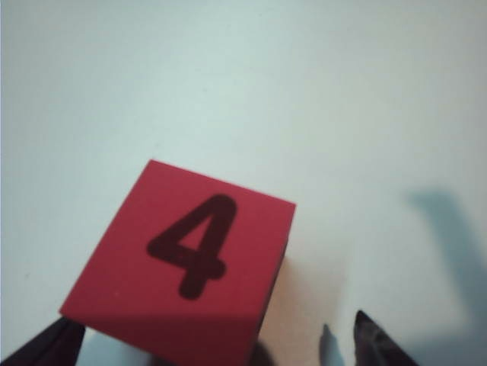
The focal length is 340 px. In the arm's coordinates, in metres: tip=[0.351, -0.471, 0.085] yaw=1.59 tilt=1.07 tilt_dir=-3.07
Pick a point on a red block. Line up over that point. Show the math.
Red block: pixel (178, 276)
Spot straight below the gripper: (216, 322)
Gap right in the image ≈ -0.007 m
Gap up in the image ≈ 0.008 m
Image right, in the arm's axes = (cos(yaw), sin(yaw)) = (cos(1.59), sin(1.59)) = (-0.019, 1.000)
Image up, in the arm's axes = (-sin(yaw), cos(yaw)) = (-1.000, -0.019)
Move = gap right × image right + gap up × image up = -0.007 × (-0.019, 1.000) + 0.008 × (-1.000, -0.019) = (-0.008, -0.007) m
Target = tip + move = (0.351, -0.471) + (-0.008, -0.007) = (0.343, -0.478) m
Length of the move = √((-0.008)² + (-0.007)²) = 0.011 m
Lined up before moving (within 0.02 m)? 0.011 < 0.02, so yes
